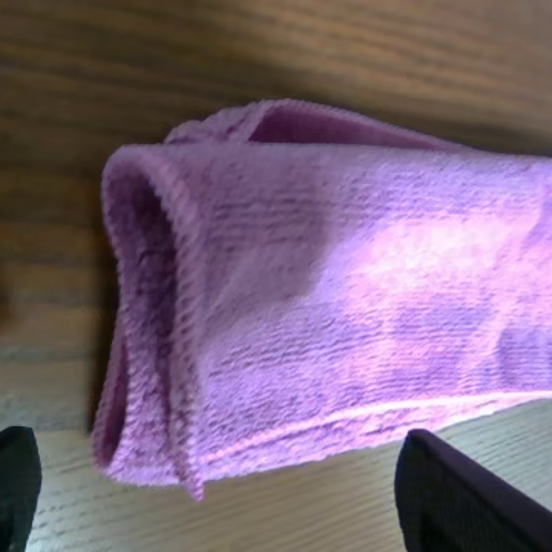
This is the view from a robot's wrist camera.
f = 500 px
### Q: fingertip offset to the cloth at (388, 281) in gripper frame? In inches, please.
Approximately 2.0 inches to the right, 0.4 inches up and 2.2 inches forward.

